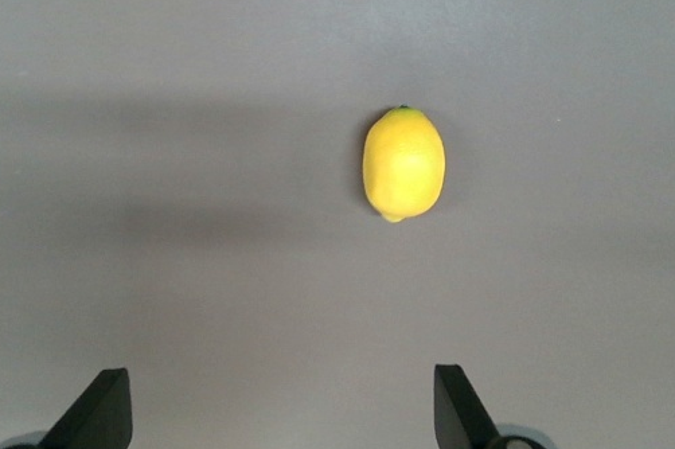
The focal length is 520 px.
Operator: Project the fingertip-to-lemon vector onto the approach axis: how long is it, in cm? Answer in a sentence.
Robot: Only counting the approach direction, the lemon is forward of the fingertip plane by 22.8 centimetres.
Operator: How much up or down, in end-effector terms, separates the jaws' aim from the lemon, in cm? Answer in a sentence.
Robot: The gripper's vertical error to the lemon, expressed in its own frame, is 6.1 centimetres up.
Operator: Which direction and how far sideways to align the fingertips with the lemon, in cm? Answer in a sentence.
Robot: Measured sideways from the fingers, the position of the lemon is 7.7 centimetres right.
